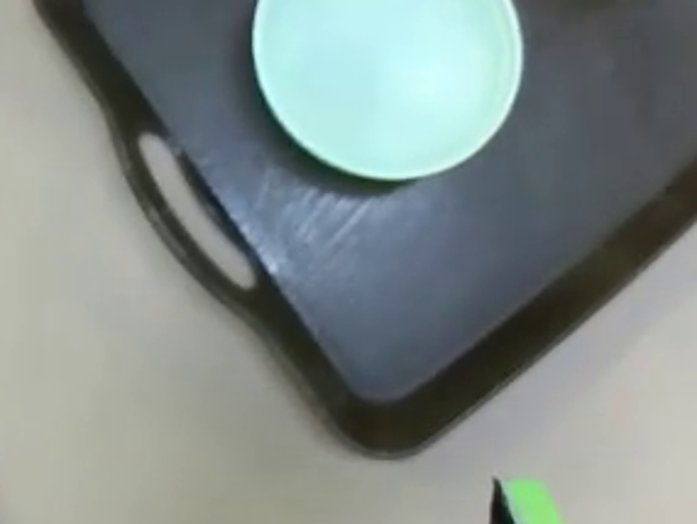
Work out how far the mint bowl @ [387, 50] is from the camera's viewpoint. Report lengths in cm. About 36.8 centimetres.
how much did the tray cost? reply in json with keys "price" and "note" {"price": null, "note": "can't tell the price from a photo"}
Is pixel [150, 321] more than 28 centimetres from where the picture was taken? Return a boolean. True
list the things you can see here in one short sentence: there's a round mint green dish, a dark tray with a handle, a pale surface, and a bit of something bright green and black at the bottom edge.
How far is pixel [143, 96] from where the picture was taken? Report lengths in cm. About 39.1 centimetres.
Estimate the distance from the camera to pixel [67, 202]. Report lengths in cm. About 38.7 centimetres.
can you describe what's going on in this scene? a dark tray with a handle cut into one side sits at an angle on a pale, plain surface, and a round mint green dish rests on it, partly cut off by the top of the photo. a small bright green and black piece pokes in at the bottom edge, which may be part of the gripper.
